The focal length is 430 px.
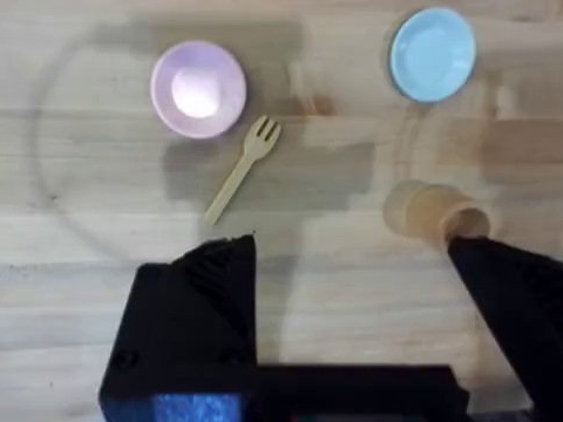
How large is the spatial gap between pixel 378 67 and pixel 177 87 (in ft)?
0.59

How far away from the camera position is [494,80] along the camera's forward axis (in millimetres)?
419

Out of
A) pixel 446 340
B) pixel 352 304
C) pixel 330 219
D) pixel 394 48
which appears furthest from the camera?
pixel 446 340

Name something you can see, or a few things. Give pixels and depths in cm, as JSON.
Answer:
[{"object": "shallow-rimmed dish", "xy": [197, 89], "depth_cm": 36.1}, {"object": "fork", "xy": [241, 177], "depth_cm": 39.4}]

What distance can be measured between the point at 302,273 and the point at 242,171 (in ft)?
0.40

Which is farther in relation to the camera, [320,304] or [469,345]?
[469,345]

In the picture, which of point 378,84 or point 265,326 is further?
point 265,326

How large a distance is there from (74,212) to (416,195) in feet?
1.07

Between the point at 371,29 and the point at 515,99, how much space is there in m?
0.16

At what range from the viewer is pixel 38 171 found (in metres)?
0.36

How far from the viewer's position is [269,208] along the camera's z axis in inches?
16.08

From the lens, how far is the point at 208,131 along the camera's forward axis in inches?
14.43

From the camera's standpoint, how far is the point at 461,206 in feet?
1.26

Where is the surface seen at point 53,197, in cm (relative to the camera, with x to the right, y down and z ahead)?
(-20.1, -1.2, 36.5)

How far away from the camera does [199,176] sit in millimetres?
387

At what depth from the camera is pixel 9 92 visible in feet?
1.11

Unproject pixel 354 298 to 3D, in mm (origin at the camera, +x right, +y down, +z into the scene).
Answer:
(77, 92, 456)

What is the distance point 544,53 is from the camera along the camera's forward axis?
422 millimetres
